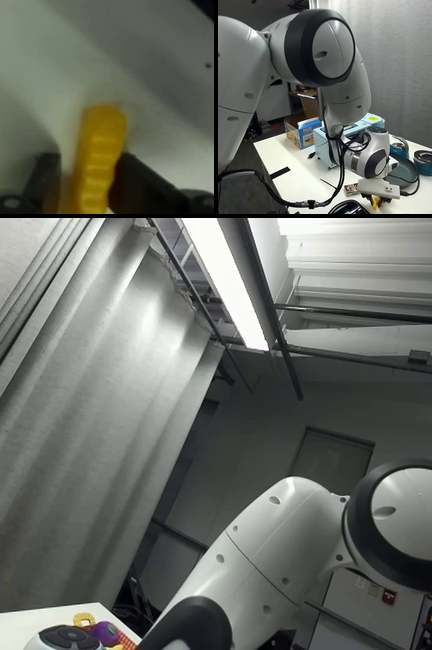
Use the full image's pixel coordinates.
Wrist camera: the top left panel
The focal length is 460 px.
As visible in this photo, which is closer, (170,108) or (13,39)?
(13,39)

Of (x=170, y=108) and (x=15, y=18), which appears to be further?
(x=170, y=108)

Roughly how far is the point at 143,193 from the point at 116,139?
0.02 metres

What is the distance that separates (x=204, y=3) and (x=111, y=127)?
0.05 metres

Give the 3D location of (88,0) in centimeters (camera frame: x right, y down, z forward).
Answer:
(-0.6, -3.3, 14.9)

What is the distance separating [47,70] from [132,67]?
0.03m

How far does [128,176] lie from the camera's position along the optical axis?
15.1 centimetres

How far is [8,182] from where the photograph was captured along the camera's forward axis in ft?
0.55

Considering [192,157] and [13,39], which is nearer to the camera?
[13,39]

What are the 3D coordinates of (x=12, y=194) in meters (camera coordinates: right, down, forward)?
(-0.026, 0.024, 0.125)

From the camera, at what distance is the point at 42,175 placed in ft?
0.47

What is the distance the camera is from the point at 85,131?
162 millimetres

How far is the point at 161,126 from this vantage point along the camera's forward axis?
0.562 feet

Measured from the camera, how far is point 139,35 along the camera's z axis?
157 millimetres

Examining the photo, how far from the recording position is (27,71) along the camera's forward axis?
0.501 feet

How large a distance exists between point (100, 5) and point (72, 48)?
16mm

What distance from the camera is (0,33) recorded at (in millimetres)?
146

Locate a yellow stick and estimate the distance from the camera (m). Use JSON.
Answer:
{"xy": [95, 174], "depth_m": 0.156}
